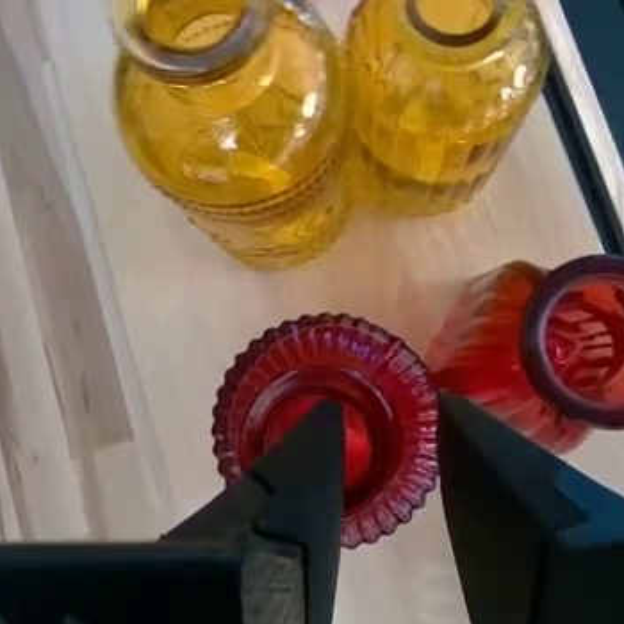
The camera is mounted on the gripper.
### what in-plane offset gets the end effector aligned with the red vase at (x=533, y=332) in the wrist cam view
Approximately 1.3 inches to the right and 0.4 inches up.

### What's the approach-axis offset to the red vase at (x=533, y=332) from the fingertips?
It's 0.8 inches.

